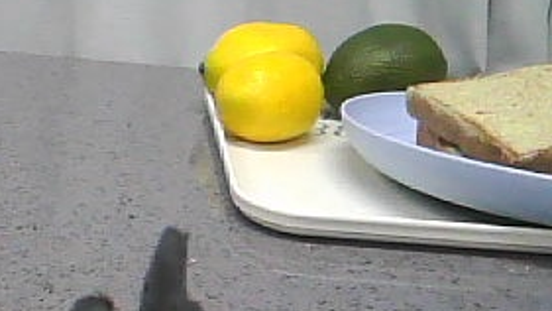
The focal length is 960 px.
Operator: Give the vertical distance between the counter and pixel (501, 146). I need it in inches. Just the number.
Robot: 2
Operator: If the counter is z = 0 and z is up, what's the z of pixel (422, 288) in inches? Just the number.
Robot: 0
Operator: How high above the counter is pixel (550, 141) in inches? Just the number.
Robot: 2
